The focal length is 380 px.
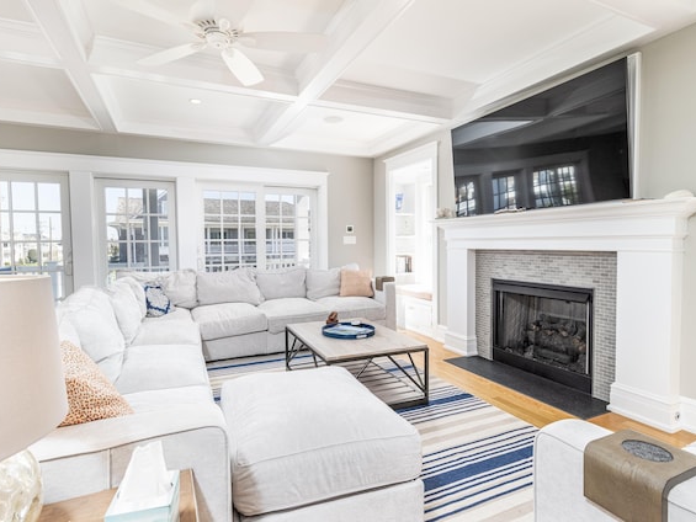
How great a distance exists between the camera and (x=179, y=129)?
14.7ft

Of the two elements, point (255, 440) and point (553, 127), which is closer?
point (255, 440)

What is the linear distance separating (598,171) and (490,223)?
102 cm

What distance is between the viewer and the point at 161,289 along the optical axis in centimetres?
386

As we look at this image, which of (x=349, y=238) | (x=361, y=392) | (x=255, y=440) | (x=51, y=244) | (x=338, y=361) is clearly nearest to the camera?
(x=255, y=440)

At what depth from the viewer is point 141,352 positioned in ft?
7.65

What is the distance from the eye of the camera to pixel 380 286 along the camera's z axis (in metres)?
4.51

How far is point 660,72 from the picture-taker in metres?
2.44

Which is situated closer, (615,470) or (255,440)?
(615,470)

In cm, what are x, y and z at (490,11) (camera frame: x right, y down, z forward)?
(88, -154, 240)

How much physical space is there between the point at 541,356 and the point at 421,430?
163cm

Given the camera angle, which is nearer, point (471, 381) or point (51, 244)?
point (471, 381)

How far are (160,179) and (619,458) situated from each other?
4.95 metres

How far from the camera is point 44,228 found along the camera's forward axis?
417 cm

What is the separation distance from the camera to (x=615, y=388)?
2.63m

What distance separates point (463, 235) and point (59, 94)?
13.3ft

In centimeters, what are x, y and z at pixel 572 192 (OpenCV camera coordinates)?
(159, -48, 277)

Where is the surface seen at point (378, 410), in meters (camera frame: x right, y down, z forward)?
(0.13, 0.62, 1.59)

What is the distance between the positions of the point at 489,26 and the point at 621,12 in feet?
2.40

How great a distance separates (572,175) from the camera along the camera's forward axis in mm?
2764

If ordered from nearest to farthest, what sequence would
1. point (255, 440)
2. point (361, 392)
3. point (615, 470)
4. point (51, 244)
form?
1. point (615, 470)
2. point (255, 440)
3. point (361, 392)
4. point (51, 244)

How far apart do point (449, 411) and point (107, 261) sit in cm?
413

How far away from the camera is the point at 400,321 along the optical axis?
527 cm
